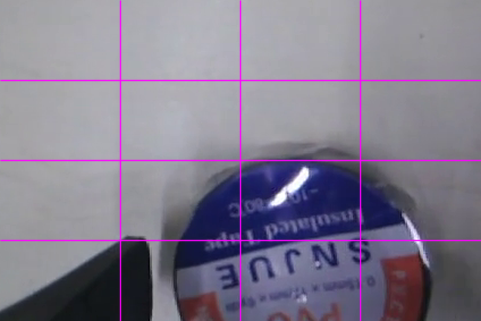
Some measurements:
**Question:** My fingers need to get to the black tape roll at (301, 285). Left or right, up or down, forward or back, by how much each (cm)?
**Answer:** left 0.3, up 0.9 and back 0.6

